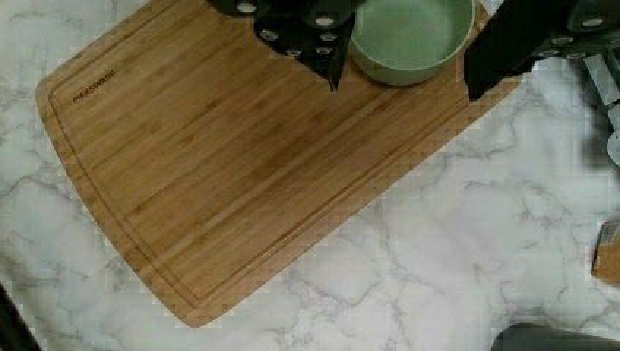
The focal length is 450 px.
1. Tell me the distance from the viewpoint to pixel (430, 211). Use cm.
43.5 centimeters
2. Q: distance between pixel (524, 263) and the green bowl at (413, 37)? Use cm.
24.0 centimeters
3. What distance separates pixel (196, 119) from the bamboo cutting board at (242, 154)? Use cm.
5.9 centimeters
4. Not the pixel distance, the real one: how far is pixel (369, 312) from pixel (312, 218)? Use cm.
10.2 centimeters
